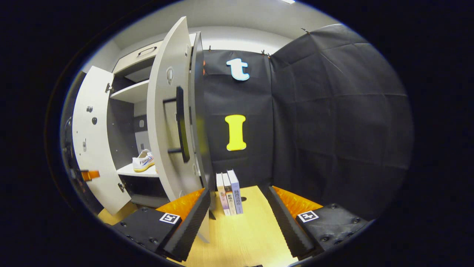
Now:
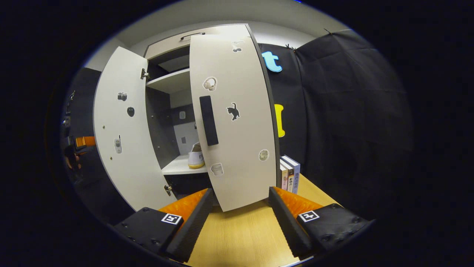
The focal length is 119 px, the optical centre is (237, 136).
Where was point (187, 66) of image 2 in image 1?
[148, 78]
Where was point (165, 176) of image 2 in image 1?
[119, 175]
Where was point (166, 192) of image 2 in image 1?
[120, 189]
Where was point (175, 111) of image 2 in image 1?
[136, 120]
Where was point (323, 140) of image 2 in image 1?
[289, 154]
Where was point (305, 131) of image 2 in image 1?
[271, 143]
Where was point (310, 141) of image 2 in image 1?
[276, 155]
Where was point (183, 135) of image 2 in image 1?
[142, 142]
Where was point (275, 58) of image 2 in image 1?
[244, 66]
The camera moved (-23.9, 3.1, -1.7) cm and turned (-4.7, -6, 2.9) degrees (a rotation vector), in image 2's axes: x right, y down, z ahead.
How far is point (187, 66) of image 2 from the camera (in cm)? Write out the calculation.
Same point in image 1: (148, 78)
Lens distortion: too large to triangulate
Estimated depth ≈ 57.8 cm
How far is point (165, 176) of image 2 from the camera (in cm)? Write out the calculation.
Same point in image 1: (119, 175)
Lens distortion: too large to triangulate
Estimated depth ≈ 44.2 cm
